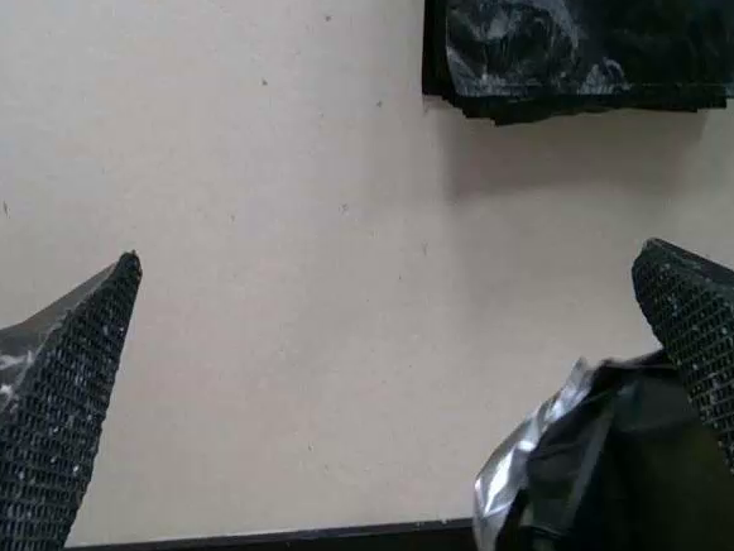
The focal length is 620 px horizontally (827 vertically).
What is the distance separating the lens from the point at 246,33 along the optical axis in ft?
1.79

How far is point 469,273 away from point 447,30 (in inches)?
8.12

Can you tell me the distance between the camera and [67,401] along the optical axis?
0.324ft

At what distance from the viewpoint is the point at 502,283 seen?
0.62 metres

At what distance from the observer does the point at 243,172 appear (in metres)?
0.58

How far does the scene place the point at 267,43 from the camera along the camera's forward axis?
54.7 cm

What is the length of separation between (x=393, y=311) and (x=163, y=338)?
23.3cm

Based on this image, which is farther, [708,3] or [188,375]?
[188,375]

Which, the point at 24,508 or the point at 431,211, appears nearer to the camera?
the point at 24,508

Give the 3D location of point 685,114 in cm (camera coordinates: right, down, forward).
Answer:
(30.0, -11.5, 58.5)

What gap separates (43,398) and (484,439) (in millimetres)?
603

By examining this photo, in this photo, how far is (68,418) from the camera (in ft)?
0.32

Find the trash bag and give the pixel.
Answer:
(605,526)

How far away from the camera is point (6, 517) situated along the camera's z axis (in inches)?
3.27

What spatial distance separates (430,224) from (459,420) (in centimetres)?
16.2

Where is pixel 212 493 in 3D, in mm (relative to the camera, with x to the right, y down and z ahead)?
(-166, 175, 665)

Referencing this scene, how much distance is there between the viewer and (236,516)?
26.47 inches

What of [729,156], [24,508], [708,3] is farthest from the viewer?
[729,156]
